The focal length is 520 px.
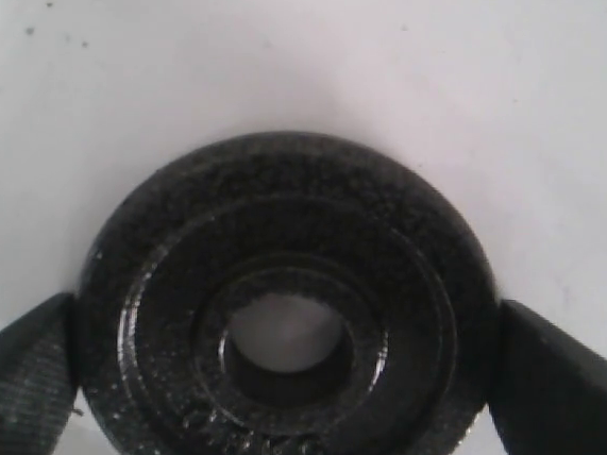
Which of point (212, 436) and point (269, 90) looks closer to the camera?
point (212, 436)

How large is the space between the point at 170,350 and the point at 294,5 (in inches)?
2.51

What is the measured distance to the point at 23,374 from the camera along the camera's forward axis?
0.082 meters

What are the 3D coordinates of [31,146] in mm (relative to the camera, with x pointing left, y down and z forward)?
(51, -15, 96)

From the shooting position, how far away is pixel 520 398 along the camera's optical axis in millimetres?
95

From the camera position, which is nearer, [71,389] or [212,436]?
[212,436]

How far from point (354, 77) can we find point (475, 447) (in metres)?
0.087

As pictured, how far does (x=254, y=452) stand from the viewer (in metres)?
0.064

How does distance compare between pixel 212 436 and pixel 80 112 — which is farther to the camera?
pixel 80 112

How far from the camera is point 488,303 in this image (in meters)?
0.097

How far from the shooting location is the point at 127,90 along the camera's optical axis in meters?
0.093

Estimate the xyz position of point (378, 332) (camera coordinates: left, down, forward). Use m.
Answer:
(-0.013, 0.019, 0.095)

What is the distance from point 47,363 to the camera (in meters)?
0.089

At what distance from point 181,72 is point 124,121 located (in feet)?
0.046

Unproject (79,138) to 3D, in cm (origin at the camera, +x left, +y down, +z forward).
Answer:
(4.2, -1.6, 9.6)

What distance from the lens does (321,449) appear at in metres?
0.065

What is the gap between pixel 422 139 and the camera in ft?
0.319

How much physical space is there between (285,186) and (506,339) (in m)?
0.050

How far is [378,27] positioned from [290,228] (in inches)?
1.50

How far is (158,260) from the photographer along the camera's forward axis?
90mm

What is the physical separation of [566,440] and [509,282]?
3.3 centimetres
